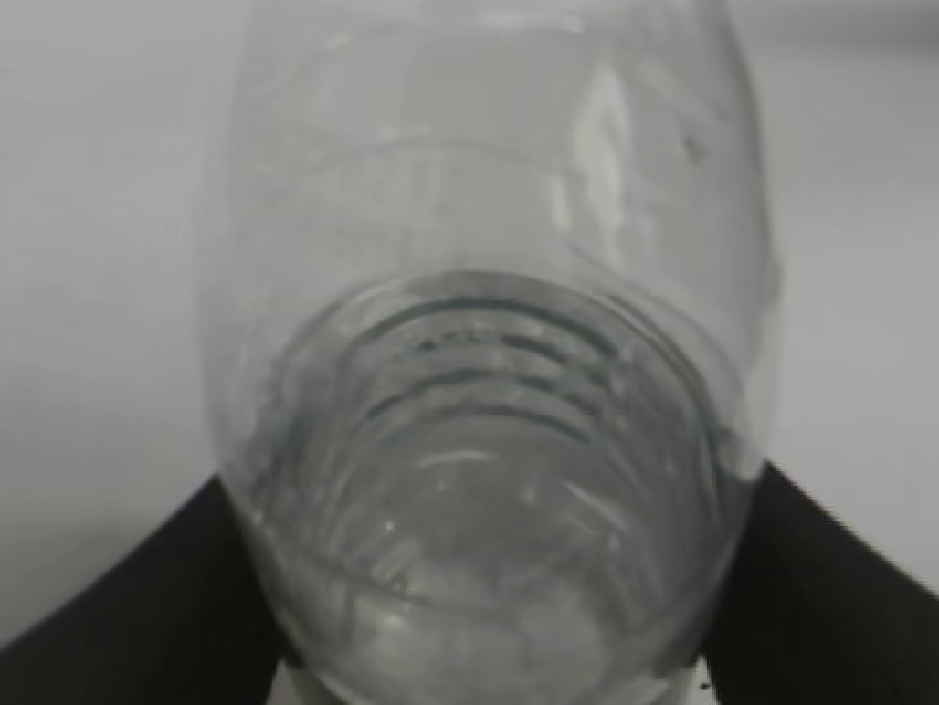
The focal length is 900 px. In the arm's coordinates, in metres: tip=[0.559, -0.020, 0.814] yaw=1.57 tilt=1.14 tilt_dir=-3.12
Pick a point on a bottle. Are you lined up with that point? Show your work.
Bottle: at (488, 276)
Going straight down, the gripper lands at: (500, 675)
Offset right in the picture ≈ -0.002 m
Offset up in the picture ≈ 0.100 m
Picture right, in the arm's axes = (cos(yaw), sin(yaw)) = (cos(1.57), sin(1.57)) = (0.001, 1.000)
Picture up, in the arm's axes = (-sin(yaw), cos(yaw)) = (-1.000, 0.001)
Move = offset right * picture right + offset up * picture up = -0.002 * (0.001, 1.000) + 0.100 * (-1.000, 0.001) = (-0.100, -0.002) m
Goal = tip + move = (0.559, -0.020) + (-0.100, -0.002) = (0.459, -0.022) m
Length of the move = sqrt((-0.100)^2 + (-0.002)^2) = 0.100 m
Lined up (within 0.02 m)? 0.100 >= 0.02, so no
